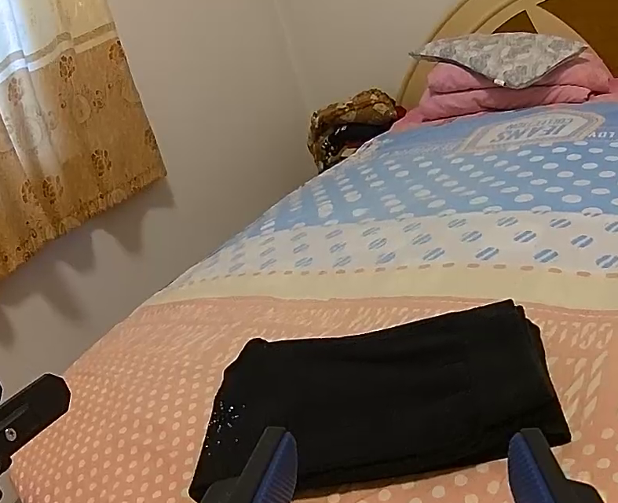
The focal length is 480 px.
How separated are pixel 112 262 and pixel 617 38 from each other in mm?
1933

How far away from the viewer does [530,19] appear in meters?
1.53

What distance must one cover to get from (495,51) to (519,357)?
1250mm

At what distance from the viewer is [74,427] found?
555mm

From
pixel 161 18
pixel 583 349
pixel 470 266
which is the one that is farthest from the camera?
pixel 161 18

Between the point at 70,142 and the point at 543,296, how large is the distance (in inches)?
56.09

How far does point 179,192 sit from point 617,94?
4.940ft

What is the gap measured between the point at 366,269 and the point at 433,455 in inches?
14.59

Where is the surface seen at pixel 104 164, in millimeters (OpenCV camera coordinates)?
(-678, -295, 1477)

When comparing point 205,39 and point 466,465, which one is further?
point 205,39

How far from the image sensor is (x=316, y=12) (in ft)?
6.78

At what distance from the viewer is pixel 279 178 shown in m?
2.14

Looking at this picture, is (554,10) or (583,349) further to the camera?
(554,10)

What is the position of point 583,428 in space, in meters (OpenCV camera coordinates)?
(0.195, 0.125, 0.290)

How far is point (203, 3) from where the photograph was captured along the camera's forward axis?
71.35 inches

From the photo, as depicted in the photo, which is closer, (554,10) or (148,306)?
(148,306)

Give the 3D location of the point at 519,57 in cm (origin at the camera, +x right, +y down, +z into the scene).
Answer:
(57.7, -58.1, 123.1)

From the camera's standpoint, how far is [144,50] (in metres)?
1.62

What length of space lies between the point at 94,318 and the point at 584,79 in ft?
5.62

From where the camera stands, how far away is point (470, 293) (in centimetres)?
51.7

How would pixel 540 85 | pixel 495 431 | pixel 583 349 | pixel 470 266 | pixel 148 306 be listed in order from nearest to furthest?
pixel 495 431
pixel 583 349
pixel 470 266
pixel 148 306
pixel 540 85

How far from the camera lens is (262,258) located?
838 millimetres

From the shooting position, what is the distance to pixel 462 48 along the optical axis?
4.548 ft
